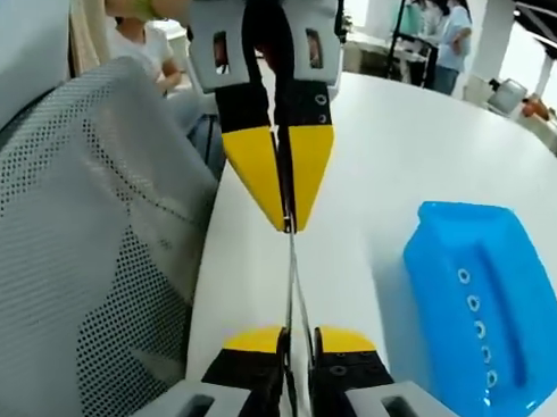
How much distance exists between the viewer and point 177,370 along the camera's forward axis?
0.143 meters

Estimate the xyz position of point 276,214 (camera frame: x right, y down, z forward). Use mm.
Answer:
(-1, 2, 100)

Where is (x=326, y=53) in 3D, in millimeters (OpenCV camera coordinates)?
(22, -74, 95)

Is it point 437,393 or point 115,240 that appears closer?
point 437,393

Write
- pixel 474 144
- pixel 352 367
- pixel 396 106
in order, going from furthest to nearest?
pixel 396 106 > pixel 474 144 > pixel 352 367

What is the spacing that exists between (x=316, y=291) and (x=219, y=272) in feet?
0.233

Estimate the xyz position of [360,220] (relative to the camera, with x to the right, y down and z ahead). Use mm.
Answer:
(73, 11, 206)

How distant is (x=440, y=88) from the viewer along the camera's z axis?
1427 mm

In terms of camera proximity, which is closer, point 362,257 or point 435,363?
point 435,363

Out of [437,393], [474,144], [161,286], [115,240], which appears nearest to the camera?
[437,393]

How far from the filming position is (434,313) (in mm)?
122

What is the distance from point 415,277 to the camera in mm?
154

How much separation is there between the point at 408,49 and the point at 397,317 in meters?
2.248

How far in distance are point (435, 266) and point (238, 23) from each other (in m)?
0.180

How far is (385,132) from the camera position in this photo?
32.9 cm

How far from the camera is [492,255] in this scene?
0.158m

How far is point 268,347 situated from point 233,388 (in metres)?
0.029

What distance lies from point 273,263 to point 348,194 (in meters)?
0.105

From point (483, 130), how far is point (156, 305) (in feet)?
2.324

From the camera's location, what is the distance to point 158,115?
0.570 feet

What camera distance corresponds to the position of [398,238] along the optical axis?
192 mm

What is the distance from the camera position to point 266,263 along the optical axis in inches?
6.92

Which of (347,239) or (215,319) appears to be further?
(347,239)
